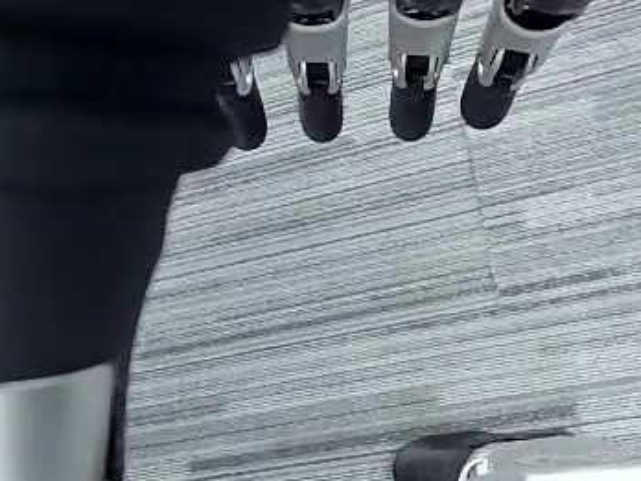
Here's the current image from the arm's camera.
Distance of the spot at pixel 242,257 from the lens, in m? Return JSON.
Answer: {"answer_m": 0.722}
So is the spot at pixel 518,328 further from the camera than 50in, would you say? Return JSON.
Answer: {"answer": false}
